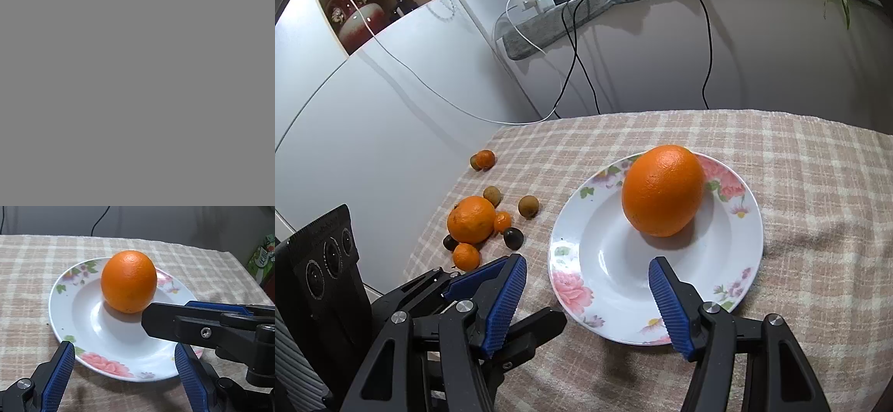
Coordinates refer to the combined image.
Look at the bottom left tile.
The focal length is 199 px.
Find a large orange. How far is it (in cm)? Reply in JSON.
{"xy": [129, 281], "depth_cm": 20.5}
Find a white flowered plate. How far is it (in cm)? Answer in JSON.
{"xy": [77, 317], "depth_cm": 20.6}
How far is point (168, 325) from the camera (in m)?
0.10
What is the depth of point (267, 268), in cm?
68.8
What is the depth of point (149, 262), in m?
0.22
